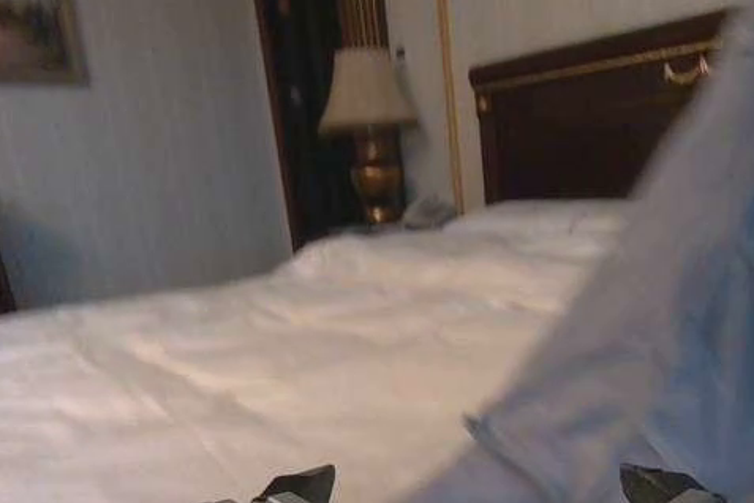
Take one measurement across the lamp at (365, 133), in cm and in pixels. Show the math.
Physical size ≈ 59.0 cm
Edge pixels: (356, 190), (379, 48)
Size in the image = sqrt((379 - 356)^2 + (190 - 48)^2) = 144 px
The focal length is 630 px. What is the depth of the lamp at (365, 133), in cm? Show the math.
Depth = focal length * physical size / size in the image = 630 * 59.0 / 144 = 258.1 cm
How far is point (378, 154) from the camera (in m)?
2.716
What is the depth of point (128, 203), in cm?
328.9
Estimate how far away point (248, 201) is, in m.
3.740
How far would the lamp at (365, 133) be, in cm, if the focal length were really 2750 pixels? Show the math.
Depth = focal length * physical size / size in the image = 2750 * 59.0 / 144 = 1126.7 cm
